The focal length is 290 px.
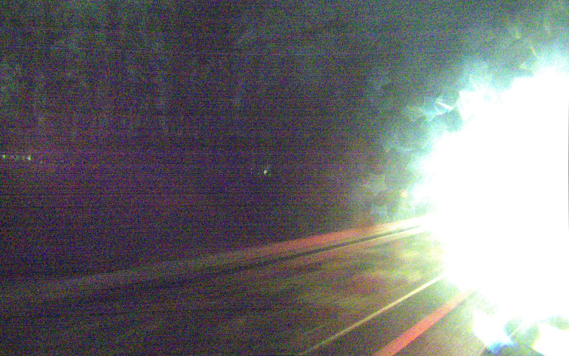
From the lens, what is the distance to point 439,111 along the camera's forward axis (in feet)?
158

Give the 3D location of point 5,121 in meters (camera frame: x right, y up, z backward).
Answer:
(-26.88, 4.96, -28.77)

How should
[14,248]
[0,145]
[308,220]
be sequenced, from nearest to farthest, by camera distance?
1. [308,220]
2. [14,248]
3. [0,145]

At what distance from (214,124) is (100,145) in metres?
9.57

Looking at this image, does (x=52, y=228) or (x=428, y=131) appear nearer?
(x=52, y=228)

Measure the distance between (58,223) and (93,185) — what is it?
199 centimetres

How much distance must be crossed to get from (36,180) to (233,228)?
75.5ft

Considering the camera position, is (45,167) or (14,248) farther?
(45,167)

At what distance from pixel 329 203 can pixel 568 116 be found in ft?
233

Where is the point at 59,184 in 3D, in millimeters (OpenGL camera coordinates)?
(-4454, -190, -5911)

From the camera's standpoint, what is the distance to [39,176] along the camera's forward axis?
1054 inches

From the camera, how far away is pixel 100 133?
1245 cm

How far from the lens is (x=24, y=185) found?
30.3 metres

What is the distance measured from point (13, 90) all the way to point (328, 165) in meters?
34.7

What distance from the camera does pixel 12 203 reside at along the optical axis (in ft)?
96.2

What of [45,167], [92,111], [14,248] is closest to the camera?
[92,111]

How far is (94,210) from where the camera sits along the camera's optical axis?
551cm

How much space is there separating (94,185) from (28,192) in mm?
33657

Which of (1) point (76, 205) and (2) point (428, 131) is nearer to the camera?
(1) point (76, 205)

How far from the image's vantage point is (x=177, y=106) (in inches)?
539

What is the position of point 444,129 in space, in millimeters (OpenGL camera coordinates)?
(27508, 7217, -49300)

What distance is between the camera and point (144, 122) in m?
52.8

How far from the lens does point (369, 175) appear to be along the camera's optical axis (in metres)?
8.86
